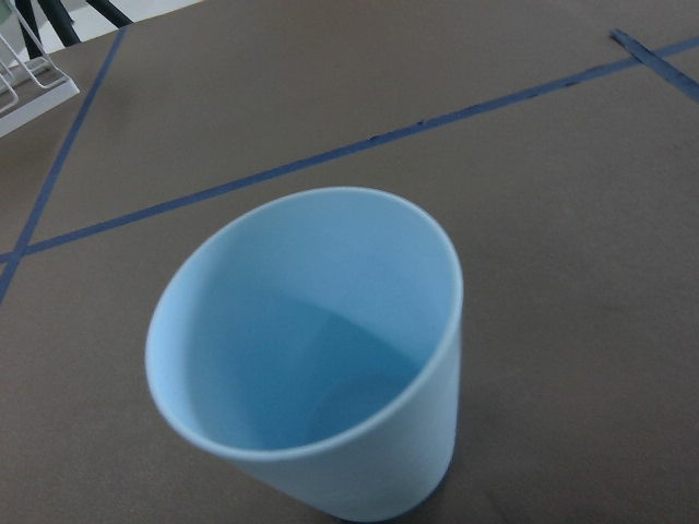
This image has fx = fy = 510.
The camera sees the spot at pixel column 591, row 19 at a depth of 33.8 cm.
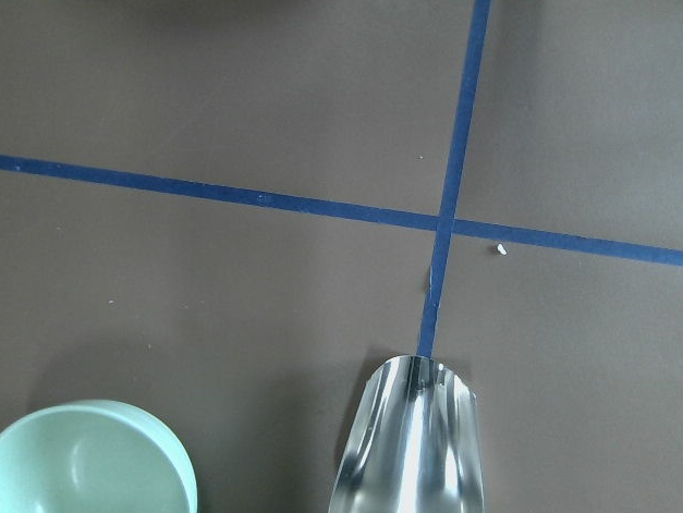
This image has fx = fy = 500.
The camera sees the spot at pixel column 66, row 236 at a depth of 34.1 cm.
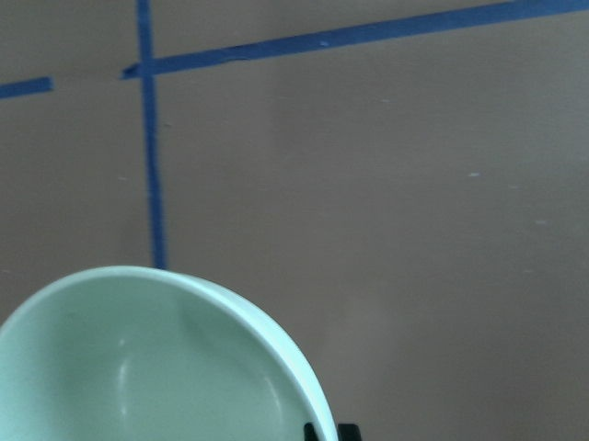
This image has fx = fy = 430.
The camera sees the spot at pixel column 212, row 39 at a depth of 25.6 cm.
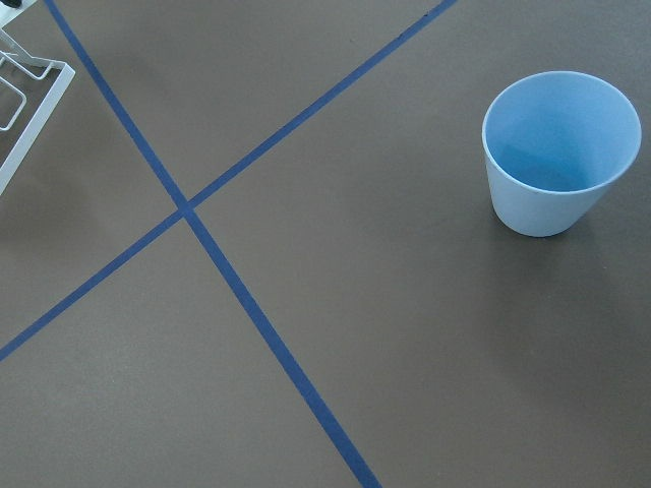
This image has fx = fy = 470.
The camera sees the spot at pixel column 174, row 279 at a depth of 37.4 cm.
